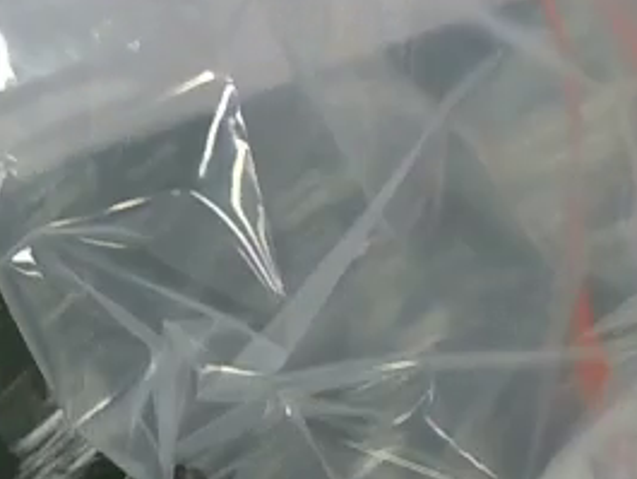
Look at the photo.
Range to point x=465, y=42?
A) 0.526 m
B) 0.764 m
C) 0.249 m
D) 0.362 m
A)

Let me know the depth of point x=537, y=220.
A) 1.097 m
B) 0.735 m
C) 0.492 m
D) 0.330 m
C)

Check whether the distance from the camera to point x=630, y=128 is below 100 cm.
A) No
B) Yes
B)

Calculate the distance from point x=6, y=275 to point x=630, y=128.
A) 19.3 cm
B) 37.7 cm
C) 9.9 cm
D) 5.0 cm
B)

